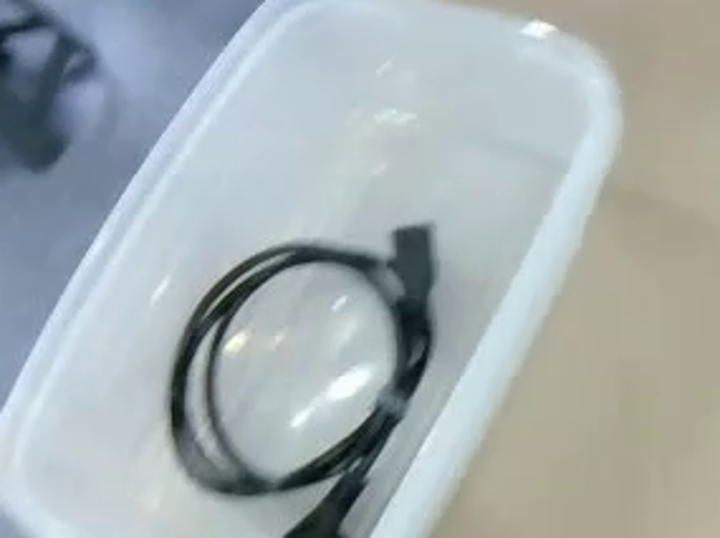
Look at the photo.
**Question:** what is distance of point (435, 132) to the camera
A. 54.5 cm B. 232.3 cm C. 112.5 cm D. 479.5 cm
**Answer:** A

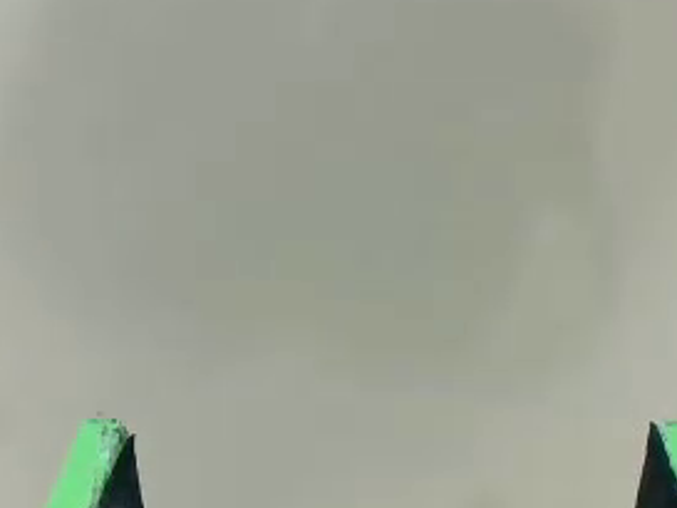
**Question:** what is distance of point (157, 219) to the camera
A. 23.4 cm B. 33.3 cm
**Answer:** B

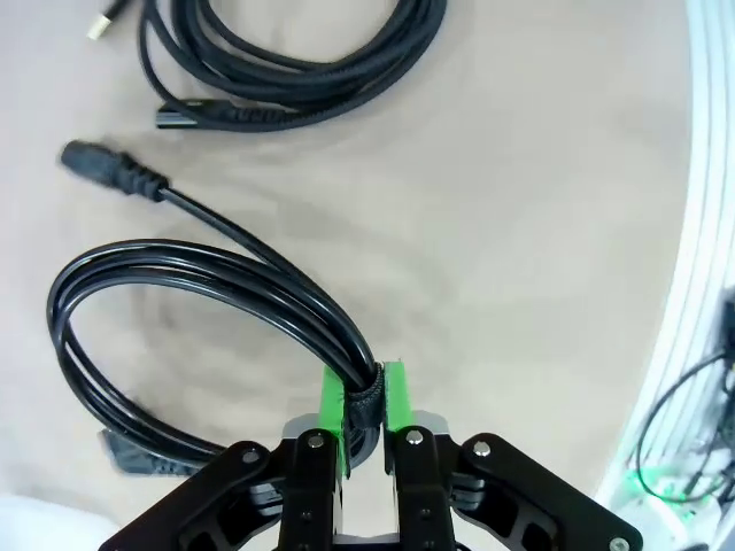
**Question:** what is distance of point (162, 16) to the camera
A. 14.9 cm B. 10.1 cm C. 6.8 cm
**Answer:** A

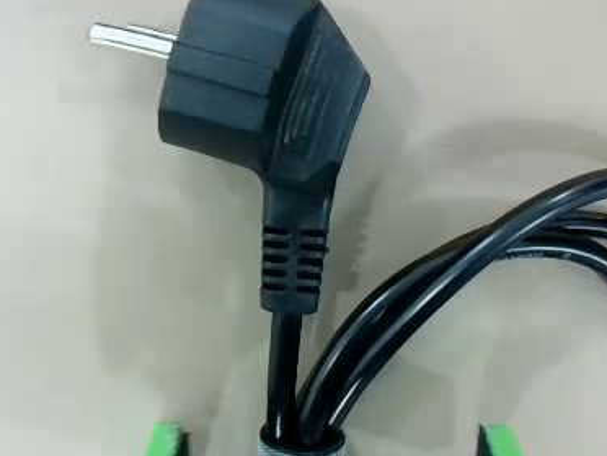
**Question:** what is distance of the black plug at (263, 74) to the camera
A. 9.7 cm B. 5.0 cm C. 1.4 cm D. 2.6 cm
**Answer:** A

